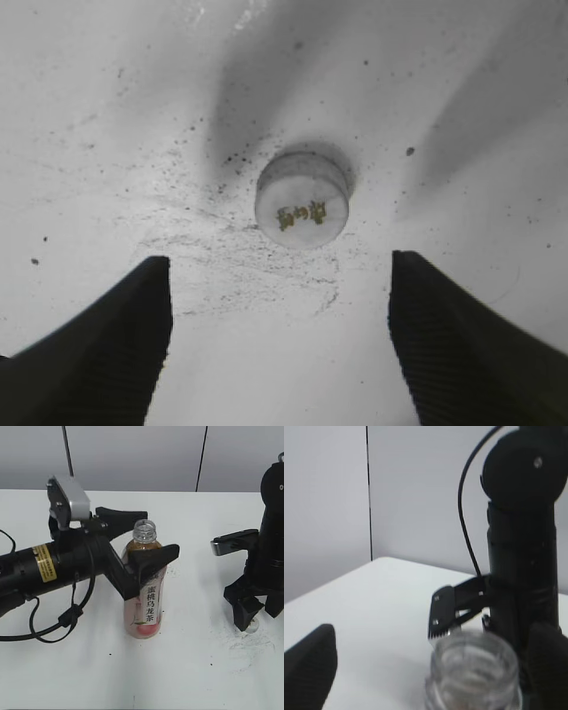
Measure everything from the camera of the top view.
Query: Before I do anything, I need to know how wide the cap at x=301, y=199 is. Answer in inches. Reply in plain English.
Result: Side to side, the width of the cap at x=301, y=199 is about 1.1 inches.
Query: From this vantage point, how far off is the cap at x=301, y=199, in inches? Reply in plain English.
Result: Relative to the camera, the cap at x=301, y=199 sits at a depth of 5.0 inches.
